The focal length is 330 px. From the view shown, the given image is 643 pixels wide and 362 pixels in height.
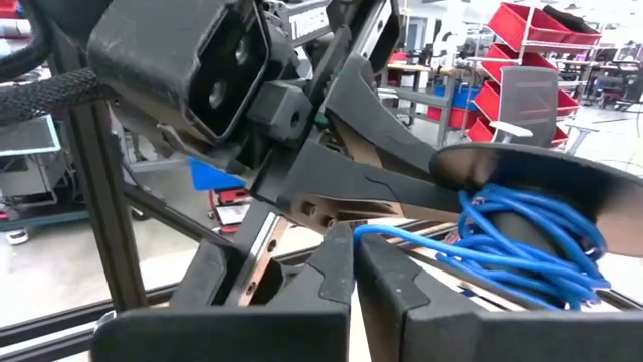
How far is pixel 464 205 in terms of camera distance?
0.11 metres

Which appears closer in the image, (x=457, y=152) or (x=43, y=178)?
(x=457, y=152)

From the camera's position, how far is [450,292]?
0.06 metres

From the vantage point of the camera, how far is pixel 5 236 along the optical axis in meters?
1.90

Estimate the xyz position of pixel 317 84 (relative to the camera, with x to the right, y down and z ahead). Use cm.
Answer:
(-0.2, -4.0, 13.4)

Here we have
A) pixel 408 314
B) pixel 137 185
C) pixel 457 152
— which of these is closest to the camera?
pixel 408 314

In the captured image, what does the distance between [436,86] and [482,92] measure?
59.1cm

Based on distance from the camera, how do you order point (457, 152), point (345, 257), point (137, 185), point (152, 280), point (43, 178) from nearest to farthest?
point (345, 257), point (457, 152), point (137, 185), point (152, 280), point (43, 178)

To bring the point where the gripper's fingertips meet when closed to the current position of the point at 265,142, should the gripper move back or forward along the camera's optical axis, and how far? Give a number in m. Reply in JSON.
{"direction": "forward", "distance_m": 0.022}

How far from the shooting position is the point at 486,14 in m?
2.98

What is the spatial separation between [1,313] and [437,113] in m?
3.63

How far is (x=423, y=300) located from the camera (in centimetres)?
6.1

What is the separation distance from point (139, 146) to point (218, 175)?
1379 mm

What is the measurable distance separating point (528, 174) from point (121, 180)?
0.42 metres

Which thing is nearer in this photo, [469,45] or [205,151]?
[205,151]

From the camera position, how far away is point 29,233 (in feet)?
6.41

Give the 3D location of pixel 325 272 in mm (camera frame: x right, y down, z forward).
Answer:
(0, 20, 71)

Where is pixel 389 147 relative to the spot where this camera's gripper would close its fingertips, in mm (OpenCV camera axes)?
(15, -32, 14)

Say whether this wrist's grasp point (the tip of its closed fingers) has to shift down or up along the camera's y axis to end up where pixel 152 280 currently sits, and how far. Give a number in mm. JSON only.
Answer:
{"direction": "down", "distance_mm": 151}

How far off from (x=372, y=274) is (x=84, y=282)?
199.7cm

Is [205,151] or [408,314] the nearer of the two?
[408,314]

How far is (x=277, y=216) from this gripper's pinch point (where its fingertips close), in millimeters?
41

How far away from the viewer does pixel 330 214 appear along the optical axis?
13.8 centimetres

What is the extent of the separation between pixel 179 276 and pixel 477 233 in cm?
57.9

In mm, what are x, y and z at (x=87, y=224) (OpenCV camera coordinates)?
(-1511, 271, 2070)

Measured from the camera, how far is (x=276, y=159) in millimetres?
132

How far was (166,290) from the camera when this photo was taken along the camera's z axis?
1.716 feet
